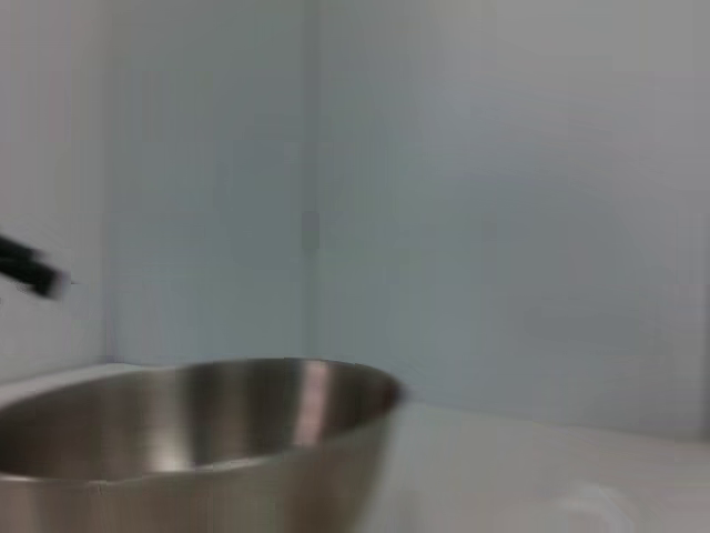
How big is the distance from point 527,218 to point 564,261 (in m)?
0.049

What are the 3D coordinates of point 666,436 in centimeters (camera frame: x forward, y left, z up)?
(53.0, -23.7, -13.2)

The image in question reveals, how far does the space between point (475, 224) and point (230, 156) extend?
351 millimetres

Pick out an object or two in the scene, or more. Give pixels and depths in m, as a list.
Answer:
- bowl (201, 434): 0.427 m

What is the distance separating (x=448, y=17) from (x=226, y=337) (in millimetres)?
464

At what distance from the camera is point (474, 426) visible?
59.3 cm

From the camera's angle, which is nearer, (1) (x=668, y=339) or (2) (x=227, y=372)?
(2) (x=227, y=372)

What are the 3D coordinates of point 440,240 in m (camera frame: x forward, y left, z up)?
(0.640, -0.075, 0.026)

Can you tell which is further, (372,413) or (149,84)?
(149,84)

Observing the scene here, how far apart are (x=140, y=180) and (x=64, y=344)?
0.244 m

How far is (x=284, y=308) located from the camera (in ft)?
2.566

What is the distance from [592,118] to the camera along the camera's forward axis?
0.540 m

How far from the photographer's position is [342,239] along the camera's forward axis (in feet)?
2.356

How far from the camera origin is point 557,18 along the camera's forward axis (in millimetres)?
553

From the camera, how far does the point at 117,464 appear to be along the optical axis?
39.8 cm

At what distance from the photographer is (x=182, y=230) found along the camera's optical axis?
89.1 cm

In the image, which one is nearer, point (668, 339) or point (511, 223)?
point (668, 339)

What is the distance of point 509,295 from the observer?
0.599m
